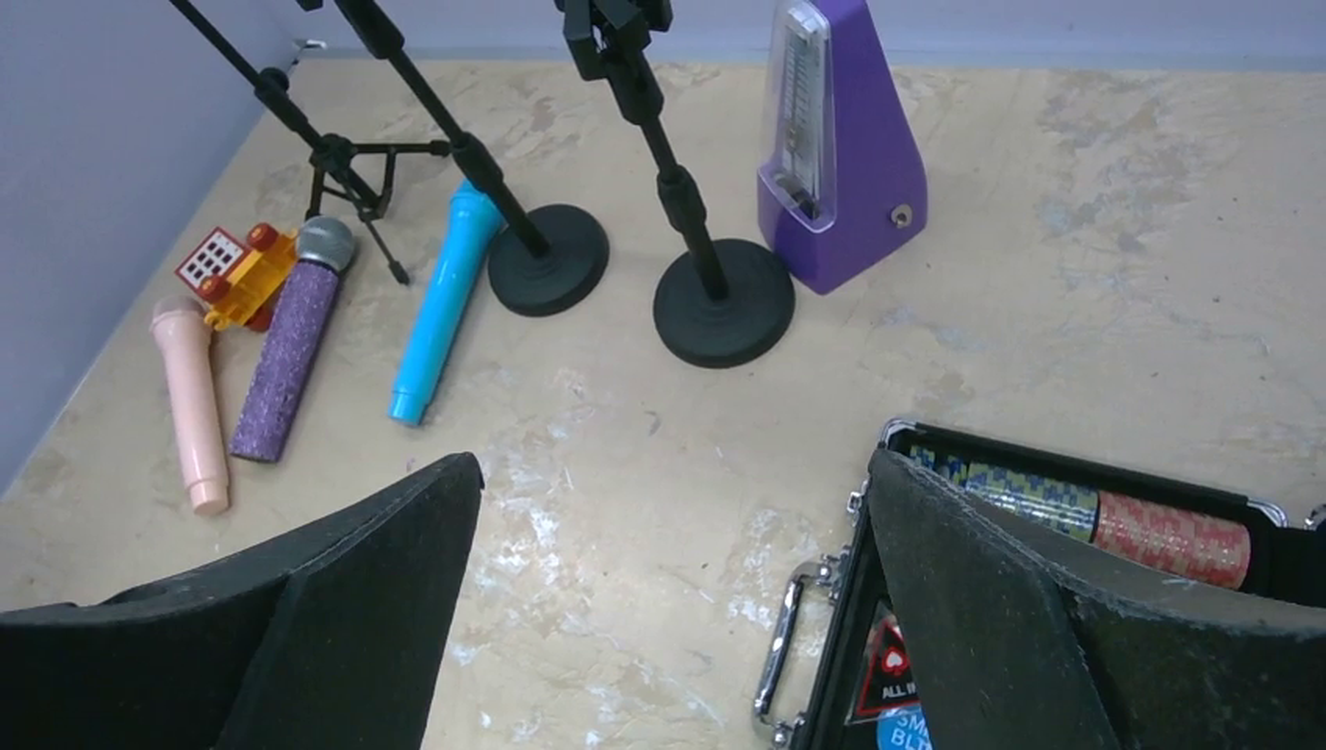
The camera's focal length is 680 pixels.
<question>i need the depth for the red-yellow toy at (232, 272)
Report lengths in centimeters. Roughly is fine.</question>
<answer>roughly 63 centimeters</answer>
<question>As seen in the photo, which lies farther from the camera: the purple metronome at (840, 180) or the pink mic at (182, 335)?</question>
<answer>the pink mic</answer>
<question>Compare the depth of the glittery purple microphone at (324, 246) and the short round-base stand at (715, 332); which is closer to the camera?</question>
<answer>the short round-base stand</answer>
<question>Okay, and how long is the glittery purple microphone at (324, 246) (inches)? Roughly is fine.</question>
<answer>roughly 9 inches</answer>
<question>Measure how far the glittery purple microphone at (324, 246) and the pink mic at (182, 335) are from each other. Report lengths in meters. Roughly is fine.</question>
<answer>roughly 0.16 meters</answer>
